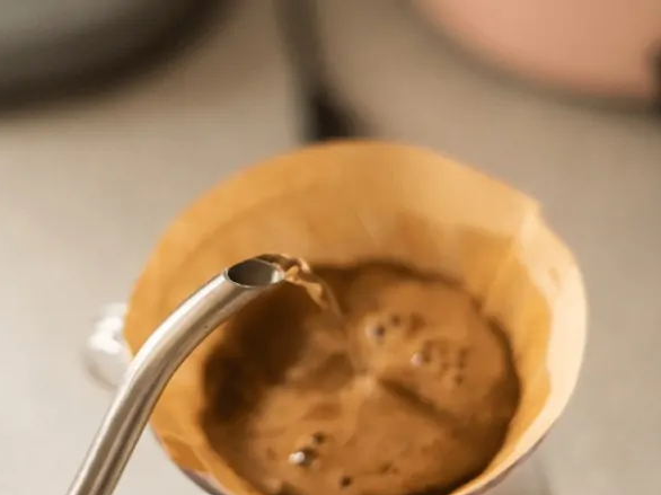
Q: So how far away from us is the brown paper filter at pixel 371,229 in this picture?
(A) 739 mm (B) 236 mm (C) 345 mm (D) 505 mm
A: D
